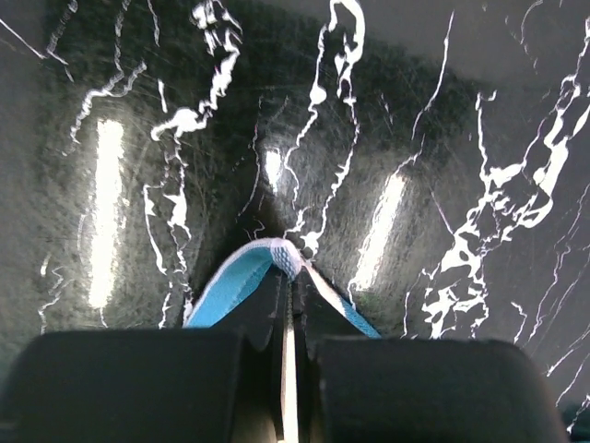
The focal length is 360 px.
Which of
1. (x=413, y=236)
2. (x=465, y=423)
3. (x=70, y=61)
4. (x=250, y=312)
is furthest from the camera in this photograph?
(x=413, y=236)

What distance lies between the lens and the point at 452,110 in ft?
0.559

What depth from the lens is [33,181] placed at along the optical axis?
144 millimetres

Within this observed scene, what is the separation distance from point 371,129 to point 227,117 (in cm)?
6.6

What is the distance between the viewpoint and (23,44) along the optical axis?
0.413 ft

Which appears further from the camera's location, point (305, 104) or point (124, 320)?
point (124, 320)

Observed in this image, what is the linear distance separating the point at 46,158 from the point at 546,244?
267mm

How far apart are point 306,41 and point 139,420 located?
0.148 metres

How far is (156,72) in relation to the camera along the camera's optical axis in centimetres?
13.8

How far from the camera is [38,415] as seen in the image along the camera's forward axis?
2.9 cm

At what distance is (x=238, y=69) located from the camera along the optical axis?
0.144 m

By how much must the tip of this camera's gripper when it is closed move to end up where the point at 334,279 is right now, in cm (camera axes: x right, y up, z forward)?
(2.2, -1.0, 4.5)

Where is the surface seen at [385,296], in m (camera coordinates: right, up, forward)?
(0.051, -0.041, 0.207)

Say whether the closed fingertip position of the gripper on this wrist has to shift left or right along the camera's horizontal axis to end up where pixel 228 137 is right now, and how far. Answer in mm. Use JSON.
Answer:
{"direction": "left", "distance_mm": 27}

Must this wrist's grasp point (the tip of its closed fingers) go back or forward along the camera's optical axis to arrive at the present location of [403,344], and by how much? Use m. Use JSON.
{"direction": "back", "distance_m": 0.116}

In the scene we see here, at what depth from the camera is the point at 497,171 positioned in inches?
7.46

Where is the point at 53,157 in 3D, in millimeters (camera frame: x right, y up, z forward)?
(-97, 27, 142)

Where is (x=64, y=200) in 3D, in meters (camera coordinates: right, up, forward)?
(-0.097, 0.010, 0.149)

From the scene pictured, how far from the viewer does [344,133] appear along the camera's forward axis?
164 millimetres

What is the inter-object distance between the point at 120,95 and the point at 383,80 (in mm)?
109

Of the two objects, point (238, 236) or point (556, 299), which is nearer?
point (238, 236)

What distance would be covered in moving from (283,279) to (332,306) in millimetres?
27

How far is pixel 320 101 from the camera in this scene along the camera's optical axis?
0.511 feet

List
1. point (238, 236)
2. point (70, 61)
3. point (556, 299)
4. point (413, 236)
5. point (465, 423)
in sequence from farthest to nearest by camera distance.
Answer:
point (556, 299)
point (413, 236)
point (238, 236)
point (70, 61)
point (465, 423)

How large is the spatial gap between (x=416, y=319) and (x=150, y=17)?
20.5 cm

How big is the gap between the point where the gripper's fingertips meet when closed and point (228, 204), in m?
0.044
